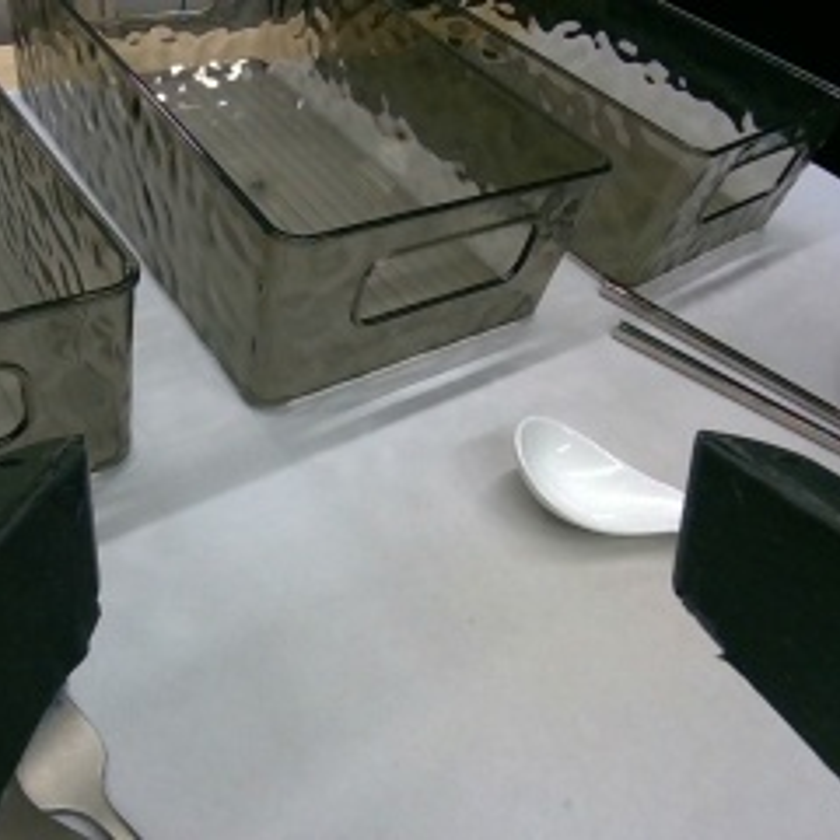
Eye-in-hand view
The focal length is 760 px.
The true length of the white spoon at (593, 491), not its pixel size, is 5.9 cm.
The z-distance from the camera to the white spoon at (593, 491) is 26.5 cm.
